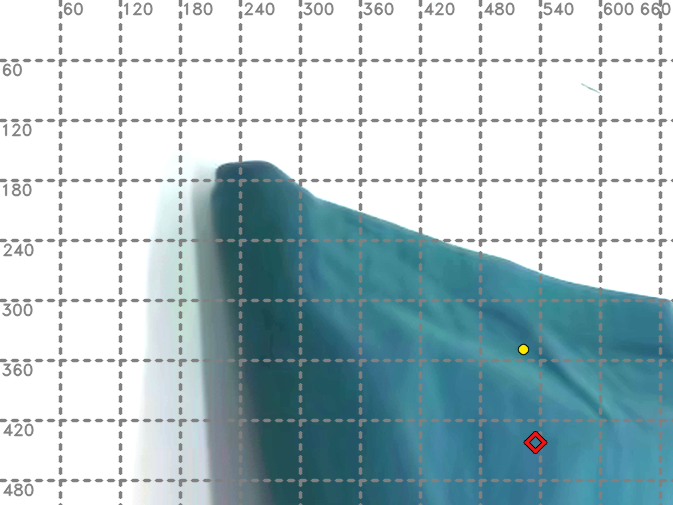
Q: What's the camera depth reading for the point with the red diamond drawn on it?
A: About 31.9 cm.
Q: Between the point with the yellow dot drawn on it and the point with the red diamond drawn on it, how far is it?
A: I get 3.6 cm.
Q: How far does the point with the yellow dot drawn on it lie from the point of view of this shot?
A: Around 34.4 cm.
